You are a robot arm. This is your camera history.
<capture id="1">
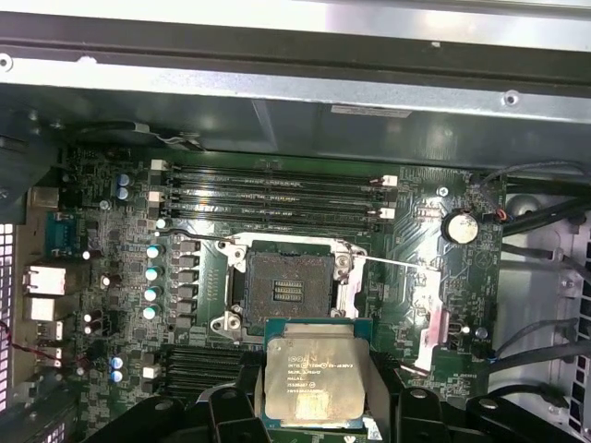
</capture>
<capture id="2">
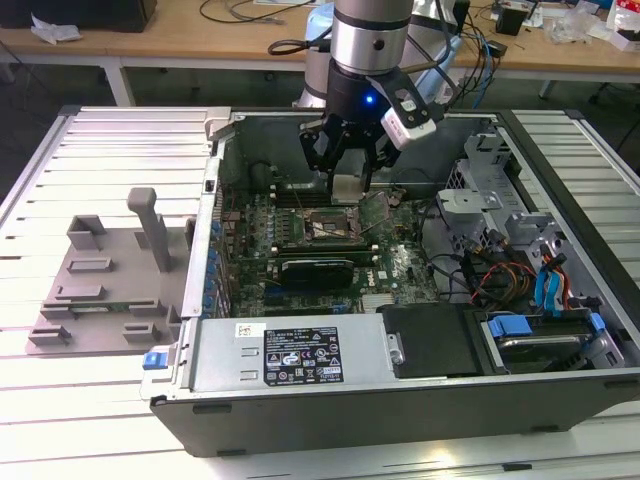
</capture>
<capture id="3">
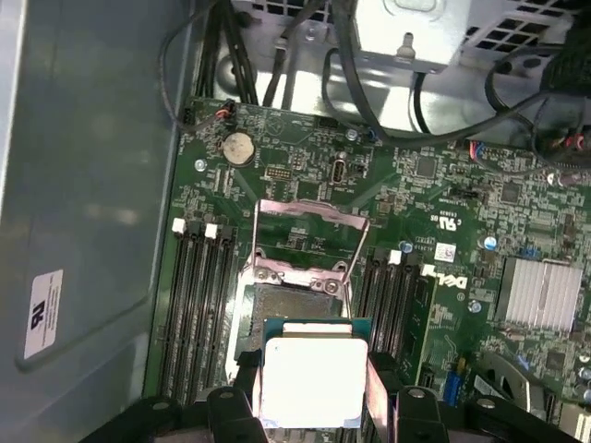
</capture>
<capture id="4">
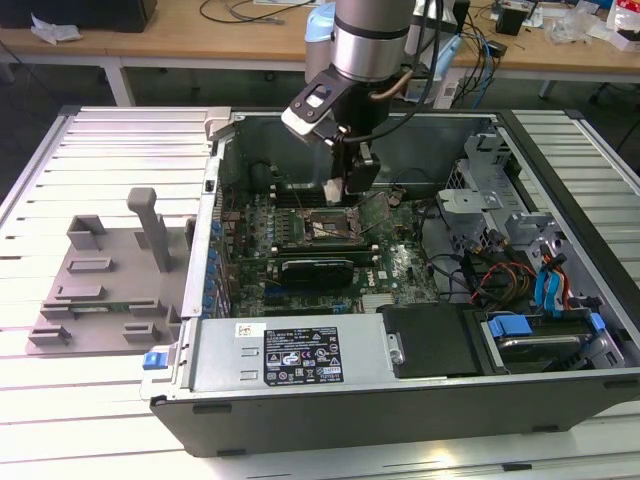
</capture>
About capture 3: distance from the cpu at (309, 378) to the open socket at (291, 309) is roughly 9.7 centimetres
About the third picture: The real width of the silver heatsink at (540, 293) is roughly 4.5 centimetres.
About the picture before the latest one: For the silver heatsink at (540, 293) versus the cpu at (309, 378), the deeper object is the silver heatsink.
